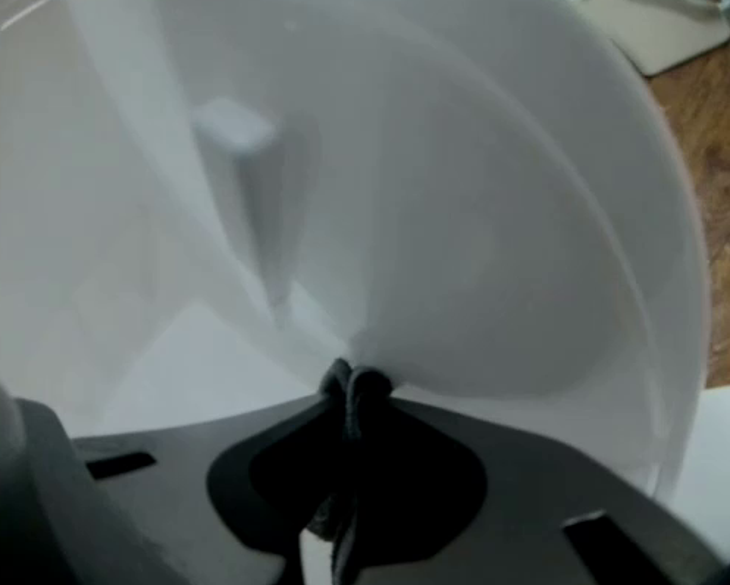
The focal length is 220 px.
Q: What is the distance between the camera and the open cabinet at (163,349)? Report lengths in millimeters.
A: 119
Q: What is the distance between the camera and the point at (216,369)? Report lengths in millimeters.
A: 131
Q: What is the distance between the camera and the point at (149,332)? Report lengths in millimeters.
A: 116
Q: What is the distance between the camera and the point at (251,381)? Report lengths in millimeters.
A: 139
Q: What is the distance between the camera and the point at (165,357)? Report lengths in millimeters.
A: 118
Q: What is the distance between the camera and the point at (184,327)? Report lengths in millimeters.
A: 129
